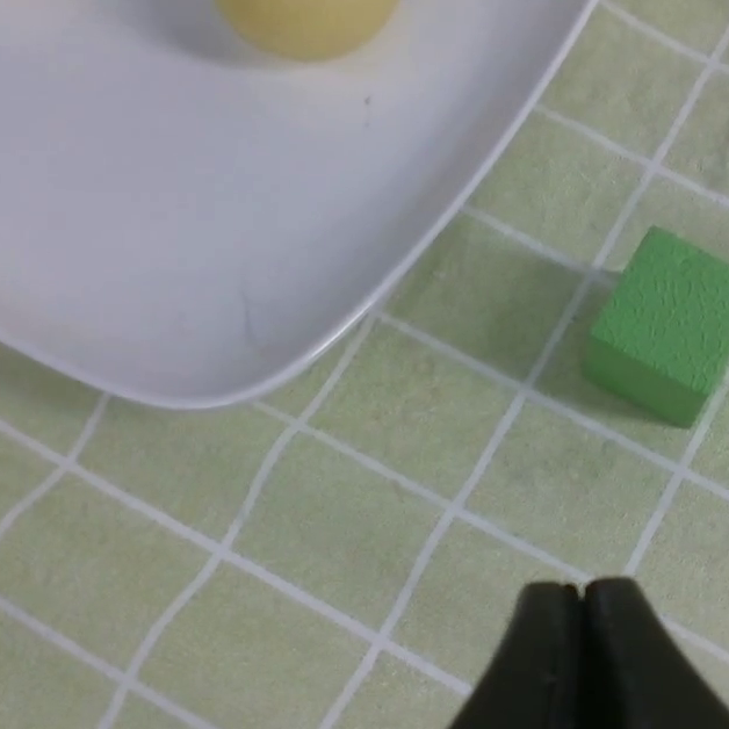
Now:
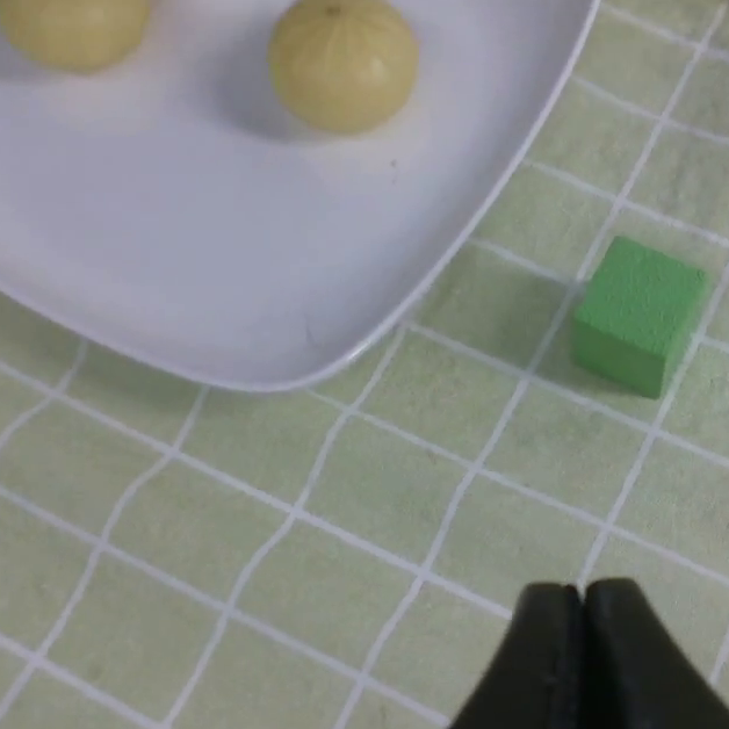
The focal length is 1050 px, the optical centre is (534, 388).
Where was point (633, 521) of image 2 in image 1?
[648, 589]
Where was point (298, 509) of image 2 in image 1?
[225, 548]
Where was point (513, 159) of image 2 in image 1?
[521, 107]
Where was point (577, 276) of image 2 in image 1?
[594, 262]
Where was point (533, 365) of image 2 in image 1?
[533, 375]
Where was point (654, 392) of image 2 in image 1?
[684, 421]
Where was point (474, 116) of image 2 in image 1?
[473, 44]
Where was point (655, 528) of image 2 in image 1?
[676, 600]
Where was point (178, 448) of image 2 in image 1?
[74, 460]
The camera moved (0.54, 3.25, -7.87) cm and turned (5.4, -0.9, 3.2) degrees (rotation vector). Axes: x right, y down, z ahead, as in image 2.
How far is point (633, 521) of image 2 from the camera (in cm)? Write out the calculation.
In image 1: (648, 589)
Lens distortion: small
Corrected for the turn = (648, 589) rotated by (-5.4, 0.9, -3.2) degrees = (682, 687)
Parallax in y = 687 - 521 = 166 px
Pixels from centre = 687 - 388 = 299 px
Depth = (focal length · move down - pixels from centre · move ahead) / parallax = (1050 · 3.25 - 299 · (-7.87)) / 166 = (3412.5 - (-2353.13)) / 166 = 5765.63 / 166 = 34.7 cm
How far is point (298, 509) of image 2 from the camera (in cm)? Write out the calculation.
In image 1: (225, 548)
Lens distortion: small
Corrected for the turn = (225, 548) rotated by (-5.4, 0.9, -3.2) degrees = (249, 667)
Parallax in y = 667 - 509 = 158 px
Pixels from centre = 667 - 388 = 279 px
Depth = (focal length · move down - pixels from centre · move ahead) / parallax = (1050 · 3.25 - 279 · (-7.87)) / 158 = (3412.5 - (-2195.73)) / 158 = 5608.23 / 158 = 35.5 cm
